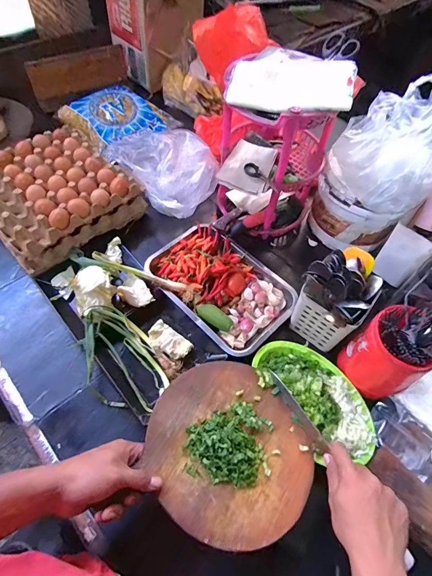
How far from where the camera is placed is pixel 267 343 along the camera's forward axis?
2.096ft

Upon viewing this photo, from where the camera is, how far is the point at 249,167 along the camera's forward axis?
0.694 metres

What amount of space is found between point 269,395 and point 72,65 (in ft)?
3.815

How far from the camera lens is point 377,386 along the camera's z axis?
0.563 meters

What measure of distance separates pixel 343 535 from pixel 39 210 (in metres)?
0.760

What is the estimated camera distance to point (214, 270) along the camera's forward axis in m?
0.697

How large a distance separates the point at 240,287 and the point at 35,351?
0.426 metres

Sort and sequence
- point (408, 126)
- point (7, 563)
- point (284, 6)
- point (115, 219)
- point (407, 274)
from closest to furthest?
point (7, 563) → point (408, 126) → point (407, 274) → point (115, 219) → point (284, 6)

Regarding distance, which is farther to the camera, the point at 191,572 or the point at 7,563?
the point at 191,572

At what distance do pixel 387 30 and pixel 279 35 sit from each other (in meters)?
0.744

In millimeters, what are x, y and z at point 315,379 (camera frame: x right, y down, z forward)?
(176, 162, 585)

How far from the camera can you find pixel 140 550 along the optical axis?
493 millimetres

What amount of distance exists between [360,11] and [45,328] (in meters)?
2.023

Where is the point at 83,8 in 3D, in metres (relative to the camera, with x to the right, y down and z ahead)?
(-0.429, -0.907, 1.069)

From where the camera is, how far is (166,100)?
105.3 centimetres

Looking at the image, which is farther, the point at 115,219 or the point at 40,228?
the point at 115,219

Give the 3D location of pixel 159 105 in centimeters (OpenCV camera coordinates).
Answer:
(-18.9, -61.7, 111.4)

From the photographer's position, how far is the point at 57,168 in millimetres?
771

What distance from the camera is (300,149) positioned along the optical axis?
759 mm

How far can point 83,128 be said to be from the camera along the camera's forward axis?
89.7 centimetres

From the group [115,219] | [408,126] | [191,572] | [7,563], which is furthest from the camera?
[115,219]

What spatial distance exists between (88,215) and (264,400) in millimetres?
518

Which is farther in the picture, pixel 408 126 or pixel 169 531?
pixel 408 126
